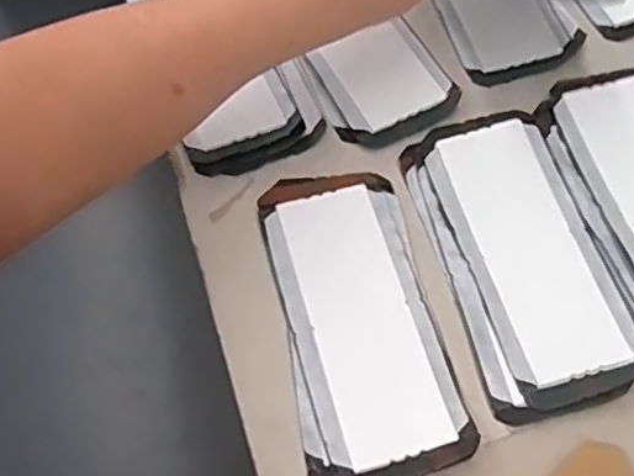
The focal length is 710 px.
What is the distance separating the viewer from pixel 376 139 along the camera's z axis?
42.2cm

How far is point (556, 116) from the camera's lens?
41.9 centimetres

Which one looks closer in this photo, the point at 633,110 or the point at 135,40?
the point at 135,40

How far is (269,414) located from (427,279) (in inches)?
4.29

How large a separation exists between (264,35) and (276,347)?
0.513 ft

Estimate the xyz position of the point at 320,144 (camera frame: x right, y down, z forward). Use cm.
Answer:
(0.2, -5.6, 42.2)

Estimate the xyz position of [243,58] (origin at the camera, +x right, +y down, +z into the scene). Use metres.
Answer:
(-0.036, -0.088, 0.347)

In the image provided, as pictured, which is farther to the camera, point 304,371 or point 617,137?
point 617,137

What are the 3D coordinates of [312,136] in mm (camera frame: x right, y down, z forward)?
(-3, -61, 425)

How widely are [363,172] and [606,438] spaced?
18.9 centimetres

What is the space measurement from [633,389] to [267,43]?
250 mm

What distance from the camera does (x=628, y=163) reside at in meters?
0.41

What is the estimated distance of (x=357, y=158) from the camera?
0.42 m

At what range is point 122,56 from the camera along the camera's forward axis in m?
0.31

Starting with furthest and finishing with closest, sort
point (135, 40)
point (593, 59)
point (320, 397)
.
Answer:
point (593, 59) > point (320, 397) > point (135, 40)

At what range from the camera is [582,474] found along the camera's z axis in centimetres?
33.4

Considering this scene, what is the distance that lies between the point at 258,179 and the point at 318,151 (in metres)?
0.04

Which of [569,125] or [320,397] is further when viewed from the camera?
[569,125]

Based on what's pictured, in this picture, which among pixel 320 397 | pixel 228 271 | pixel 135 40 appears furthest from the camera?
pixel 228 271

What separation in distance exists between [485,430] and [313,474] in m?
0.09

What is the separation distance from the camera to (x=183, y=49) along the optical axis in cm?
32.5

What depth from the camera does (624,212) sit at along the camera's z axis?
395 millimetres

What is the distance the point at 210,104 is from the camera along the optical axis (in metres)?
0.36
